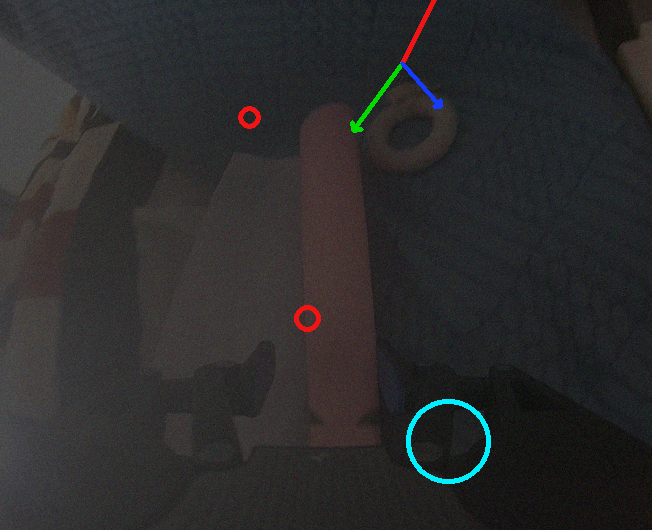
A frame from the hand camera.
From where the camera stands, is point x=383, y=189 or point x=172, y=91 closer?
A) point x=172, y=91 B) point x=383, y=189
B
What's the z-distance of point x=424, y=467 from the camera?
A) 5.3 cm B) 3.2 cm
A
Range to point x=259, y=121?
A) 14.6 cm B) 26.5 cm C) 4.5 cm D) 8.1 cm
B
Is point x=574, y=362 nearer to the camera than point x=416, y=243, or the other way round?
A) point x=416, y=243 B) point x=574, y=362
B
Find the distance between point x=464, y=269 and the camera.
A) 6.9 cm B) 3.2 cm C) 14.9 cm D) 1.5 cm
C
